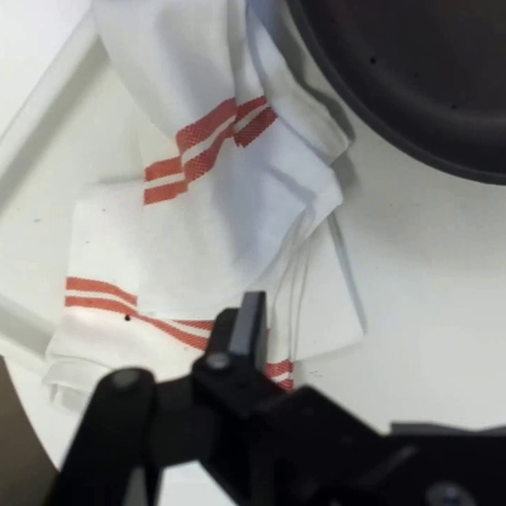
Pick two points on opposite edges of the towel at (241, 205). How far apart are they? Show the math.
Real size ≈ 16.0 cm
Endpoints: (76, 205), (336, 205)
Apparent size = 336 - 76 = 260 px
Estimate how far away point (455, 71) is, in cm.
34.5
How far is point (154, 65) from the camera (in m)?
0.250
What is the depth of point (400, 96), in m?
0.341
